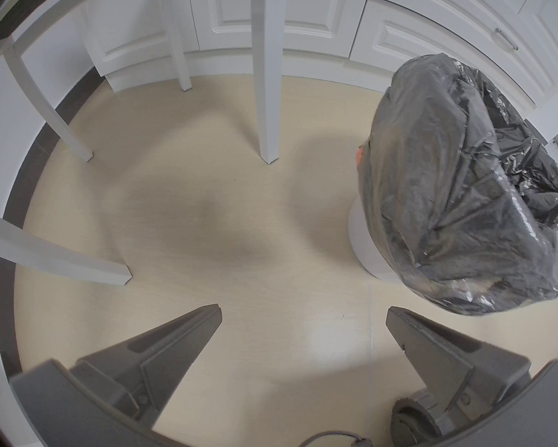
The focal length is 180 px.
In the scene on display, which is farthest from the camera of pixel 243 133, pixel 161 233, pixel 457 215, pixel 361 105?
pixel 361 105

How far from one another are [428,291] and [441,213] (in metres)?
0.067

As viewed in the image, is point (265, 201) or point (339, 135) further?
point (339, 135)

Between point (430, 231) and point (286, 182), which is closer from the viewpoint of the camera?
point (430, 231)

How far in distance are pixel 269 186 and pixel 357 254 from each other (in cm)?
18.3

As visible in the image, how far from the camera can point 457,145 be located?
0.056 meters

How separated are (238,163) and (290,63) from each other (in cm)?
36.0

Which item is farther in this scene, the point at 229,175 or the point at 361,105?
the point at 361,105

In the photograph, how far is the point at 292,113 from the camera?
37.7cm

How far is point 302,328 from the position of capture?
0.239 metres

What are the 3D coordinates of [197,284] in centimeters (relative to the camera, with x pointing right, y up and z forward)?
(-12.3, -9.0, 25.9)

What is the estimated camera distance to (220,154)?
332 millimetres

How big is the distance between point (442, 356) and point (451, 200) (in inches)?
2.77

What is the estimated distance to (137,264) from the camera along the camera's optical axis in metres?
0.266

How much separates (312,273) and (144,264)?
0.892 ft

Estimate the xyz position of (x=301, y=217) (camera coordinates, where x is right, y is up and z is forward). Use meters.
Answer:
(0.035, 0.009, 0.292)

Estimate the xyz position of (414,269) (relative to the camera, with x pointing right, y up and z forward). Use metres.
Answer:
(0.090, -0.032, 0.102)

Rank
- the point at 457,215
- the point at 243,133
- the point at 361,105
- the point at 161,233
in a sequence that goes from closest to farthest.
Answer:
the point at 457,215 < the point at 161,233 < the point at 243,133 < the point at 361,105

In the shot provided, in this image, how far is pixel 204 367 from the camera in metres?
0.219

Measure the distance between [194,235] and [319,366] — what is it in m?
0.273

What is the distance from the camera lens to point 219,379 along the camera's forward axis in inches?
8.43

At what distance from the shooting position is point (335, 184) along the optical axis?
314 mm

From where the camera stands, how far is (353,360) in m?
0.221
